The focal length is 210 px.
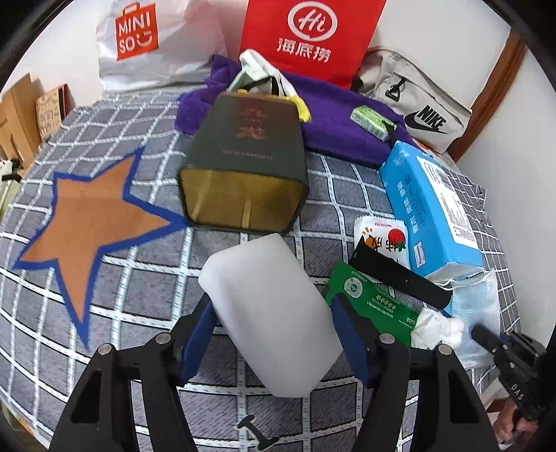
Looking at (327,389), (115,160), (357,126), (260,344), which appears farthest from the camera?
(357,126)

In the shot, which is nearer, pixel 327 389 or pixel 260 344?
pixel 260 344

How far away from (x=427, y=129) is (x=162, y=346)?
575 mm

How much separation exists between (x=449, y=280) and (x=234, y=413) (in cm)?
22.8

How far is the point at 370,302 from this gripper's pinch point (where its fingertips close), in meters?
0.082

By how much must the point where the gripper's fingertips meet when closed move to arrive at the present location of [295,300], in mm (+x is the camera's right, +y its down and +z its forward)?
(11, -4, -22)

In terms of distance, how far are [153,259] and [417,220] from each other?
0.764ft

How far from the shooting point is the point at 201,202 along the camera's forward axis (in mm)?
134

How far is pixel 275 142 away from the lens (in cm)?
13.0

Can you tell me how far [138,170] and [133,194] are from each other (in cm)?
3.1

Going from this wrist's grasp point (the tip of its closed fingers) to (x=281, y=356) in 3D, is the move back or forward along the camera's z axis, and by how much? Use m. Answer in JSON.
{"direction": "back", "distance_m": 0.037}

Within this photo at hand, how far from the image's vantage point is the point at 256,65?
0.699 feet

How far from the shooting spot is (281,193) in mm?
126

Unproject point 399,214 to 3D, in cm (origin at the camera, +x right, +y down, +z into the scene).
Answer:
(13.8, -3.0, 20.6)

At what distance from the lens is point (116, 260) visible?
0.126 meters

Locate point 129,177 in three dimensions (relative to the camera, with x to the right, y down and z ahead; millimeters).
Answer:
(-139, -61, 164)

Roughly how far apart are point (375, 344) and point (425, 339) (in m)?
0.110

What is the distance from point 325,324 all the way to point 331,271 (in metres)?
0.062

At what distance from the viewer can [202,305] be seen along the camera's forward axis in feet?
0.322

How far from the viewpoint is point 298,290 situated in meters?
0.111

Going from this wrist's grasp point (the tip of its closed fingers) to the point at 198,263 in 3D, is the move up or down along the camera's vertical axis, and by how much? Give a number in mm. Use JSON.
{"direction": "up", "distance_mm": 20}

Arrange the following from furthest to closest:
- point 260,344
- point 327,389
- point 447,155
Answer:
point 447,155, point 327,389, point 260,344

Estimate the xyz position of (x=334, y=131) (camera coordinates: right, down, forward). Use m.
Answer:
(0.067, -0.124, 0.211)

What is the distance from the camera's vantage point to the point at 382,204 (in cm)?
22.1

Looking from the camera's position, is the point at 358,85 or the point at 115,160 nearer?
the point at 115,160

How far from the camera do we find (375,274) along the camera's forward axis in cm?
16.5

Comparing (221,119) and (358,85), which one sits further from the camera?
(358,85)
